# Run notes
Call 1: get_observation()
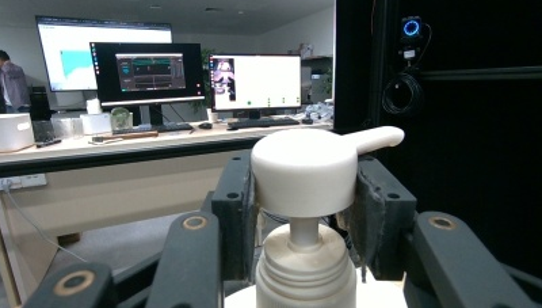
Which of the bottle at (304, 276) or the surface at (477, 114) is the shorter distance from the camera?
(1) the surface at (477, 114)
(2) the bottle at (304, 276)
2
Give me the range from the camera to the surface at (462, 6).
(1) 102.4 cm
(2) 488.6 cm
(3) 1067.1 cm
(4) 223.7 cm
1
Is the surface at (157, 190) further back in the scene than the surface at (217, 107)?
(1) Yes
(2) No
2
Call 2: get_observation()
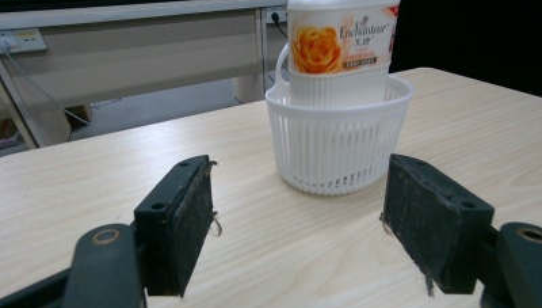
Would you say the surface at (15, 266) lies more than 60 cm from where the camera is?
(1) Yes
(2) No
2
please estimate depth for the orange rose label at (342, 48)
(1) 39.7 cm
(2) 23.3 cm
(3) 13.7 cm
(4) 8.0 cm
2
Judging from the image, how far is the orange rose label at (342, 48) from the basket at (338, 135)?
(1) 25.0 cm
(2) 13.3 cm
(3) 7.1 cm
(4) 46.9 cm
3
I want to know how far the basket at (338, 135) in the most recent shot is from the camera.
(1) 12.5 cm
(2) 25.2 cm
2
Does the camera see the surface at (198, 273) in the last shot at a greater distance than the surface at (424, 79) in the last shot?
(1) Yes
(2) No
2
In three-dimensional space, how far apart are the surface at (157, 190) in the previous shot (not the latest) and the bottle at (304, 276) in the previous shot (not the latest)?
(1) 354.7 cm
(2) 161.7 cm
2
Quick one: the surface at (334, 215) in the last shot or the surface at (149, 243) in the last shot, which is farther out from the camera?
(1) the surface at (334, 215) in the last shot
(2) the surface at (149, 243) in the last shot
1
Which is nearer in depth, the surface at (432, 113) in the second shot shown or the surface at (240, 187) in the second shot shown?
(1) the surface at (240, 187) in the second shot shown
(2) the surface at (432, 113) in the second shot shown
1
